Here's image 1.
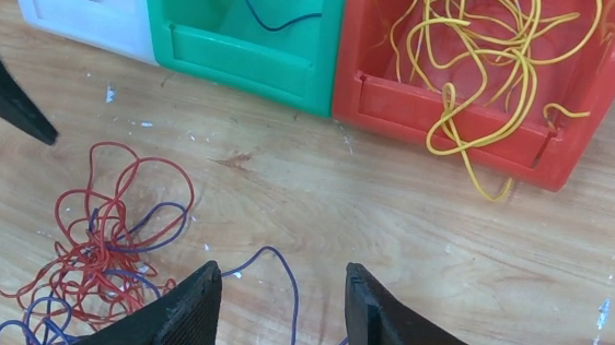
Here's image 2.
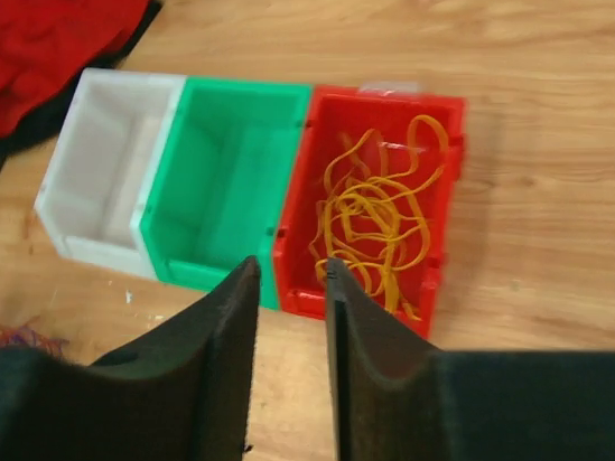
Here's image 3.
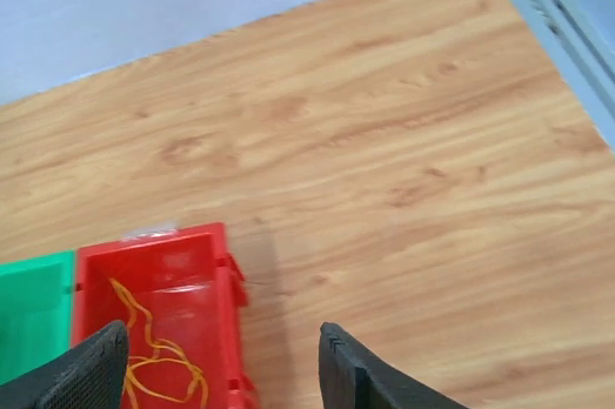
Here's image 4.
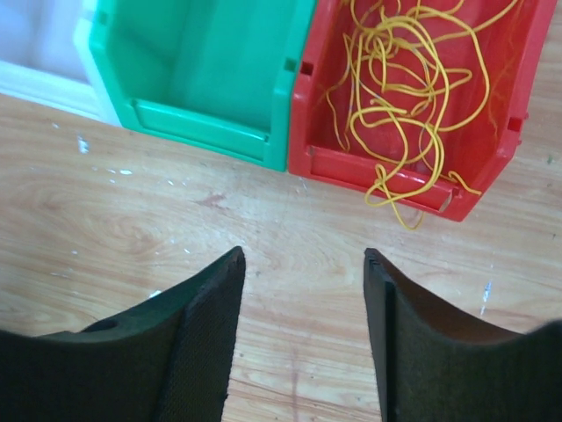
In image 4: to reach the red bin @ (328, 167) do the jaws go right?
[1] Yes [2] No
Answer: [1] Yes
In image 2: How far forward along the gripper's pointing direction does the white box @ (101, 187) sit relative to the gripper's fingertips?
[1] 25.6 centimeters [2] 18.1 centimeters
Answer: [1] 25.6 centimeters
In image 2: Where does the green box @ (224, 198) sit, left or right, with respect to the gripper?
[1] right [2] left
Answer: [2] left
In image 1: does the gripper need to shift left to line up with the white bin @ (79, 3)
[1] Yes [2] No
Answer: [1] Yes
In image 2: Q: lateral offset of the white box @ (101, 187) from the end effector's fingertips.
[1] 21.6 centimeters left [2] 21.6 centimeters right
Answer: [1] 21.6 centimeters left
